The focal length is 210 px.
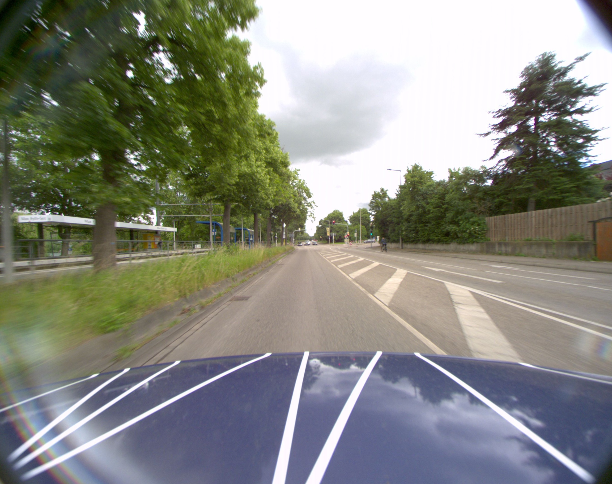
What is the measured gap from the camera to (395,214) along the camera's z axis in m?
30.3

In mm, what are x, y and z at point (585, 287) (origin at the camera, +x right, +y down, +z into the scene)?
(8482, 1322, 6556)

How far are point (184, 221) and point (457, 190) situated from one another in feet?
129

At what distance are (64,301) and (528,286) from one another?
11863 mm

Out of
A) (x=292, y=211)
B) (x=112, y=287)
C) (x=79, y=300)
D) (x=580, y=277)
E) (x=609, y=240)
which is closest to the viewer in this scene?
(x=79, y=300)

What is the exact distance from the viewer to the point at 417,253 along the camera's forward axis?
21.1 meters

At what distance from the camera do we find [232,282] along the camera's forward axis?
25.2 ft

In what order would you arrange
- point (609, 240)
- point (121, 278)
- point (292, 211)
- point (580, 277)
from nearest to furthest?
point (121, 278) < point (580, 277) < point (609, 240) < point (292, 211)

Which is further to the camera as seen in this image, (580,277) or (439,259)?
(439,259)

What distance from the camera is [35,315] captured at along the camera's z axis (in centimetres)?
314

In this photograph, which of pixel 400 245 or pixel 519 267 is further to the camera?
pixel 400 245

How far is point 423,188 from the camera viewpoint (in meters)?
26.3

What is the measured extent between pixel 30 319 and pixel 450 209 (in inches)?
973

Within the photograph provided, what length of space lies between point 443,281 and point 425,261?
8.09 m

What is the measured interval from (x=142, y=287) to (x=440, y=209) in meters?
22.6

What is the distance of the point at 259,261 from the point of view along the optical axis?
1244 centimetres

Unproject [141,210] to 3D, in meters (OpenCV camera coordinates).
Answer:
(-3.30, -0.67, 4.29)

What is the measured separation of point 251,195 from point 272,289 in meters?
7.66

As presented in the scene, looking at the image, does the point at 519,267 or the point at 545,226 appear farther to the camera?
the point at 545,226

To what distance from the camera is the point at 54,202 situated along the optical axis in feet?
62.3

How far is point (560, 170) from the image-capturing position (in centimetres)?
1398

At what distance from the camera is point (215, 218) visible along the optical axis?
42655 mm

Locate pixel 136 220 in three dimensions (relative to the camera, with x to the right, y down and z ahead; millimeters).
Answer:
(-3320, -465, 4184)
